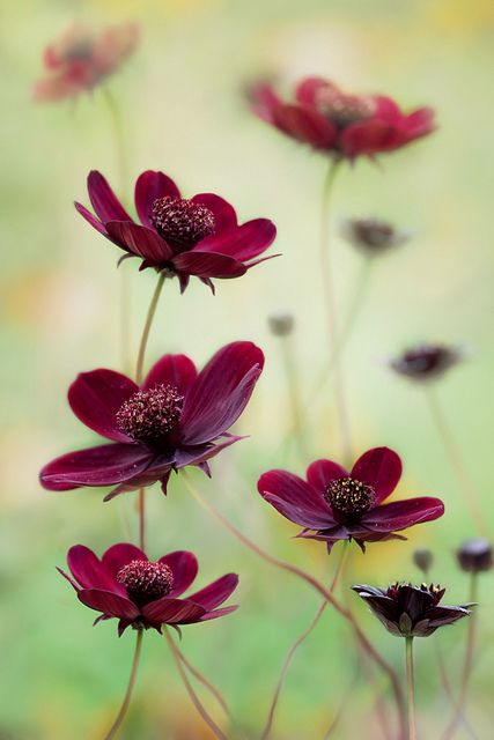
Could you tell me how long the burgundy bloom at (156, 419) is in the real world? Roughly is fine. about 4 cm
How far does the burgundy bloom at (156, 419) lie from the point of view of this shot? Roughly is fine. about 27 cm
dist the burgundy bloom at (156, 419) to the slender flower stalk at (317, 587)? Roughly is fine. about 4 cm
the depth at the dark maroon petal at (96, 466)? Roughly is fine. about 28 cm
